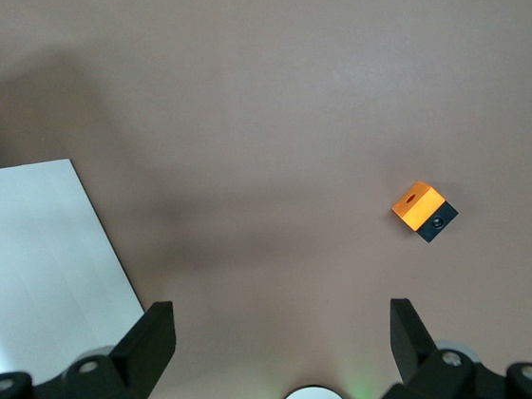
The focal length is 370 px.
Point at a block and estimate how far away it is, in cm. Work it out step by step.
Pixel: (421, 208)
Opposite edges: (406, 192), (443, 228)
Apparent span = √((443 − 406)² + (228 − 192)²) = 52 px
Real span ≈ 8.7 cm
Depth = focal length × real span ÷ apparent span = 370 × 8.7 ÷ 52 = 61.9 cm
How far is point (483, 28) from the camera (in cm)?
62.2
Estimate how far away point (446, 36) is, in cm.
62.5
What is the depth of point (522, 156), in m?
0.65
